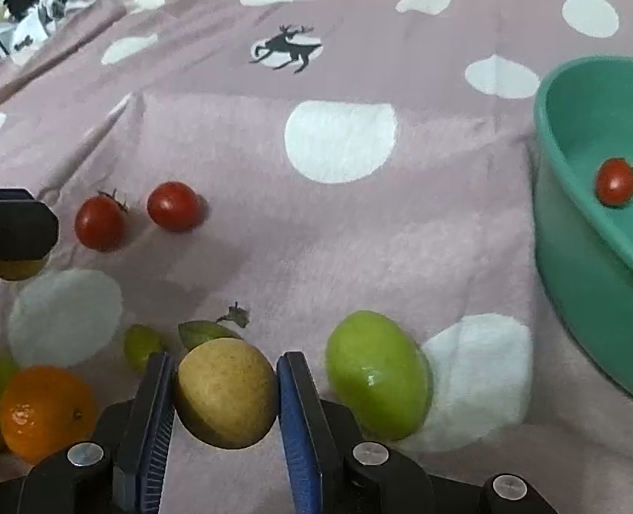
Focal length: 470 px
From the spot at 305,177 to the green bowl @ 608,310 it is 0.184 m.
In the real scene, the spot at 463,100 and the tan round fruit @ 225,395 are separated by 0.308 m, point to point.
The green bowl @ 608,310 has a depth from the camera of 0.154 m.
